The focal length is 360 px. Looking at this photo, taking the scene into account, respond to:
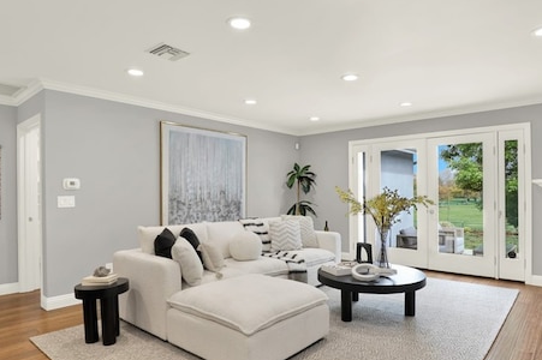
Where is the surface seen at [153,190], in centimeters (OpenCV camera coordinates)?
(-156, 14, 487)

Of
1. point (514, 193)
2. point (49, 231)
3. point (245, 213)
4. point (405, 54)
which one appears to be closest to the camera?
point (405, 54)

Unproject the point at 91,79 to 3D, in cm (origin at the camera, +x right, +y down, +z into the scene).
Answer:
(-190, -107, 398)

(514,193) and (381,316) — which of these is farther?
(514,193)

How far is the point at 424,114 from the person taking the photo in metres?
5.51

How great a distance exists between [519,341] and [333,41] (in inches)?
114

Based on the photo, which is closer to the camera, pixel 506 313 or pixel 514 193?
pixel 506 313

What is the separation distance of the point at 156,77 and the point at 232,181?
7.55 ft

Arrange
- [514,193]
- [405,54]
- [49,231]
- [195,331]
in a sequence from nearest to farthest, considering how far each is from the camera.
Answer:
1. [195,331]
2. [405,54]
3. [49,231]
4. [514,193]

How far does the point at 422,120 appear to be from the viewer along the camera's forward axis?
5636 millimetres

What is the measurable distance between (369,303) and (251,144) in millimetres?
3380

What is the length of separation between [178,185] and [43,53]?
90.9 inches

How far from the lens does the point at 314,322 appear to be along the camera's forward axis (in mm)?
2747

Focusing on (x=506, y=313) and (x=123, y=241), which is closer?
(x=506, y=313)

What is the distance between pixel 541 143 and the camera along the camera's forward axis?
15.0 feet

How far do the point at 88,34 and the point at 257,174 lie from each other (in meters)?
3.81

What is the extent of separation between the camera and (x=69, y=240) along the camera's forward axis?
407cm

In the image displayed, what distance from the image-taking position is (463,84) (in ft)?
13.2

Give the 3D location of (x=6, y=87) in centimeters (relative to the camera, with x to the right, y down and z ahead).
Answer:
(-307, -108, 439)

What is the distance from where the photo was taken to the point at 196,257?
3.21 m

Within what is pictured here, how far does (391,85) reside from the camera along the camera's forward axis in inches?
160

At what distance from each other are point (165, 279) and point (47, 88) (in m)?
2.58

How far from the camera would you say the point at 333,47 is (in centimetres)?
301
